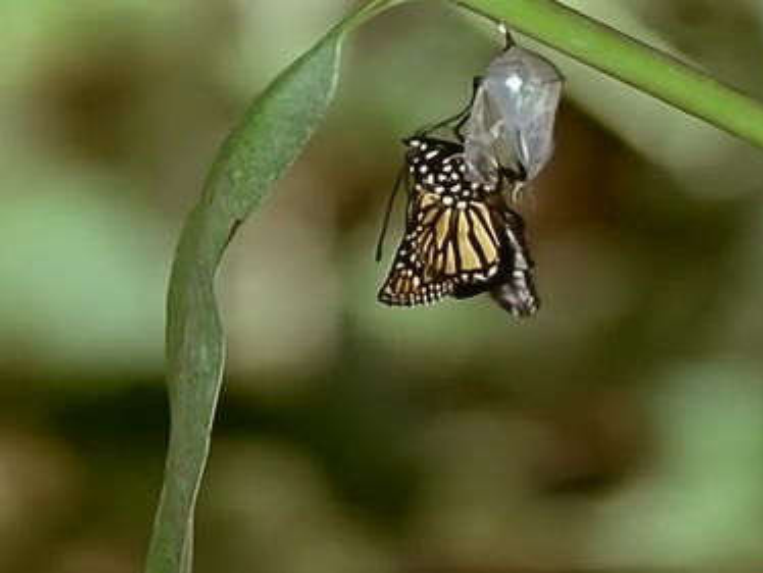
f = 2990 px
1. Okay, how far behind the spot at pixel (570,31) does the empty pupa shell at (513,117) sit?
The gap is 9.3cm.
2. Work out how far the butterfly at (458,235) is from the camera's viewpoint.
I'd say 55.3cm.
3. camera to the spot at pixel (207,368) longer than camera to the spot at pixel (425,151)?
no
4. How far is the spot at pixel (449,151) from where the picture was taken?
Its depth is about 58.6cm.
